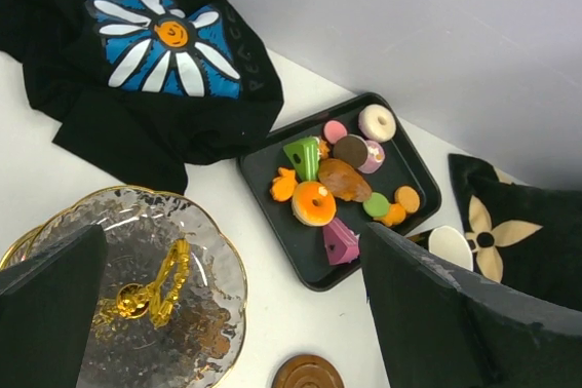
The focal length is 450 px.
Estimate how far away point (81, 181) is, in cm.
55.1
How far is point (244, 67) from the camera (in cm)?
64.8
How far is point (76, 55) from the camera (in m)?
0.530
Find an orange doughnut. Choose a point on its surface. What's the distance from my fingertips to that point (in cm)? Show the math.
Where the fingertips would meet: at (232, 230), depth ≈ 14.9 cm
Orange doughnut: at (313, 204), depth ≈ 65.6 cm
Forward = object depth − fingertip depth = 65.6 − 14.9 = 50.7 cm
Right of the fingertips ≈ 11.4 cm
Down from the fingertips ≈ 2.6 cm
Straight-line distance = √(forward² + right² + down²) = √(50.7² + 11.4² + 2.6²) = 52.0 cm
